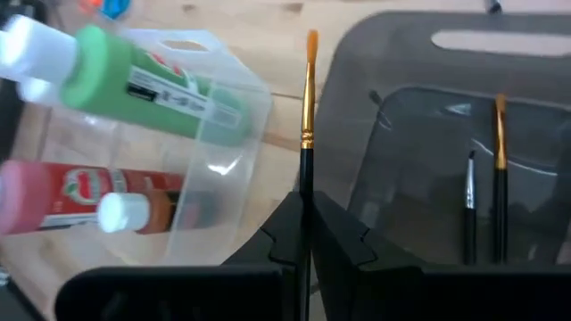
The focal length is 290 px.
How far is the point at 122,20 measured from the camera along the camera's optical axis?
399 millimetres

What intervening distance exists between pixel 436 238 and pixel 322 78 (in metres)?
0.147

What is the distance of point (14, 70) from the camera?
0.468 ft

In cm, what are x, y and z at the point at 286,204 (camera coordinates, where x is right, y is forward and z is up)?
(0.1, 9.3, -1.4)

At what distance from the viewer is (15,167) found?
0.185m

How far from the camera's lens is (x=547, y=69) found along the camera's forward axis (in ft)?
0.564

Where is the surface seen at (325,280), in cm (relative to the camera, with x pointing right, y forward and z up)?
(1.2, 8.5, -3.5)

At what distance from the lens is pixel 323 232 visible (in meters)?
0.083

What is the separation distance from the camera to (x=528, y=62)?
6.95 inches

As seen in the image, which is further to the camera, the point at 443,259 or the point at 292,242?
the point at 443,259

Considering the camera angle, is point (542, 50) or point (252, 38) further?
point (252, 38)

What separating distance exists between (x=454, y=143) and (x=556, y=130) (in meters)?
0.052

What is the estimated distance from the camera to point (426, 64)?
205 mm

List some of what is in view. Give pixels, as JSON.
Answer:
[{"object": "thin paintbrush", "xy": [307, 98]}]

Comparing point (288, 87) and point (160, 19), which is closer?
point (288, 87)

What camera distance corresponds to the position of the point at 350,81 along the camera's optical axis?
23.0 centimetres

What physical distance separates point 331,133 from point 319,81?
0.046m

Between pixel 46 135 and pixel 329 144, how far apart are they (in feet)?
1.595
